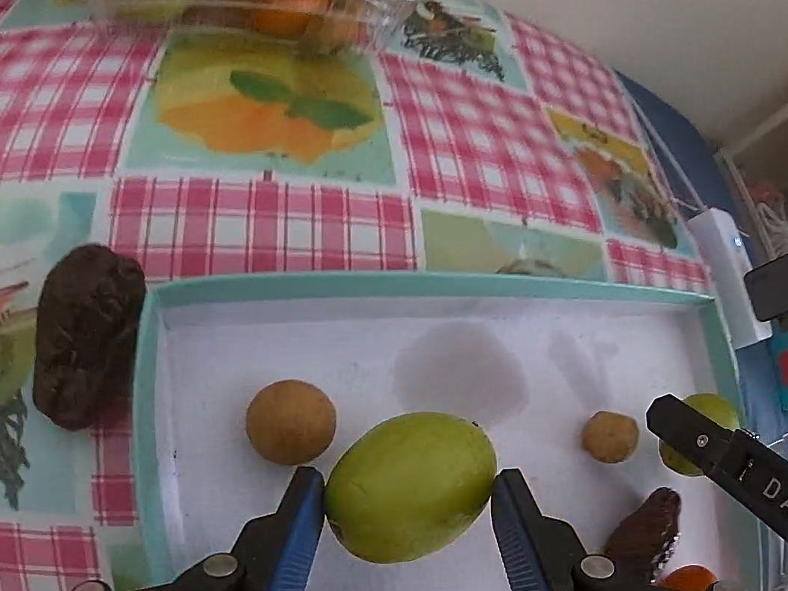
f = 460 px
Prompt: depth of the small orange at (695,577)
Report lengths in centimeters. A rough figure will do.
Response: about 17 cm

Prompt: Quick check: the green fruit at (409,486) wider than 3 cm? Write 1 for yes and 0 for no.
Response: 1

Prompt: How far away from the viewer does the green fruit at (409,486) sit in centimeters? A rough figure will do.
Response: about 11 cm

